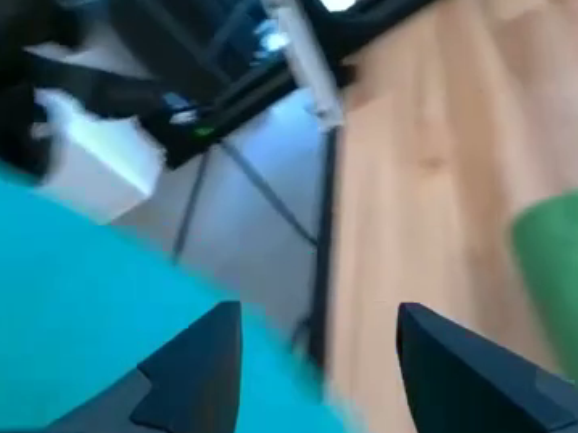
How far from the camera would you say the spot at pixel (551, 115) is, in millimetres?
324 mm.
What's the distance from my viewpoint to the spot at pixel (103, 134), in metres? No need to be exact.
2.72 m.
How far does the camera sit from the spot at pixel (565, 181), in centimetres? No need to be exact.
29 cm.
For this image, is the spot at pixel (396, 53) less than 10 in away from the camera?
No.
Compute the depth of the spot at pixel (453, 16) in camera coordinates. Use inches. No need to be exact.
18 in.
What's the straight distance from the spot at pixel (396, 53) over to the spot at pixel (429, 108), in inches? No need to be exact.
4 in.
